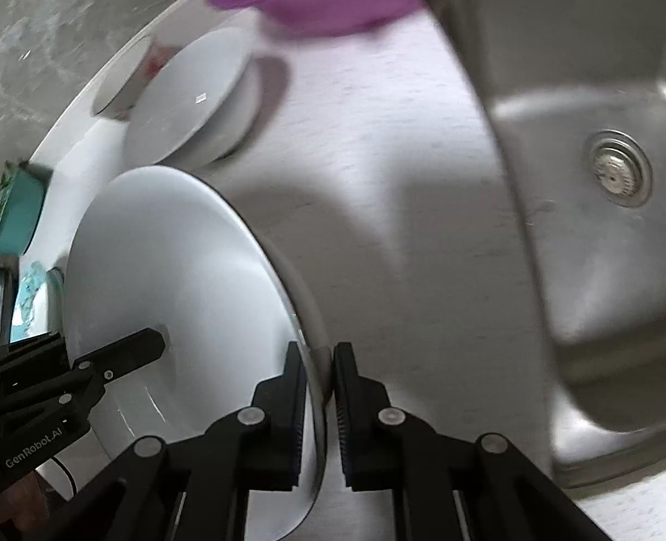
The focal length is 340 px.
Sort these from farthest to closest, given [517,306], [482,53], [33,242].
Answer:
1. [33,242]
2. [482,53]
3. [517,306]

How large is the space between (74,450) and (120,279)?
0.962ft

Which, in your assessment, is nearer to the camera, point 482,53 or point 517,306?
point 517,306

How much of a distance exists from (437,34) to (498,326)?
0.626 ft

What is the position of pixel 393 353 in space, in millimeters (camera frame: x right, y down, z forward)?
(28, 38, 150)

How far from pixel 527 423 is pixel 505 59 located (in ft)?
1.204

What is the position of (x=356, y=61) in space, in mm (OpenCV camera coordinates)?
(18, -146, 203)

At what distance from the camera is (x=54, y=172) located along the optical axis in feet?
1.564

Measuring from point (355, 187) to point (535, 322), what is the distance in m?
0.114

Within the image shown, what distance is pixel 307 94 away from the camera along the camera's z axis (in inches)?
8.37

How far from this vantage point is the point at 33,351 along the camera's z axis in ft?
0.376

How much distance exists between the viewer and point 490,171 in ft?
0.487

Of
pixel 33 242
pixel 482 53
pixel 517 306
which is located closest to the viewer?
pixel 517 306

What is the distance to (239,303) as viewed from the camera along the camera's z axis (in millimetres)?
161

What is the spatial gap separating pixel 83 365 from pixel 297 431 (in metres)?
0.121

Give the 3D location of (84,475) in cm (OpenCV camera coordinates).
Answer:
(-27.5, 23.5, 24.7)

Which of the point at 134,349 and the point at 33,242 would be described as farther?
the point at 33,242

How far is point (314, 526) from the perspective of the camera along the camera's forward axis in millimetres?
142

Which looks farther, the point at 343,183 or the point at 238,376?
the point at 343,183

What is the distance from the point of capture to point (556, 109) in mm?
326

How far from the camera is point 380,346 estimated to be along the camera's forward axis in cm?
15.3

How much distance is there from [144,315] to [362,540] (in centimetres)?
17.3

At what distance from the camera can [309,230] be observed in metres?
0.184
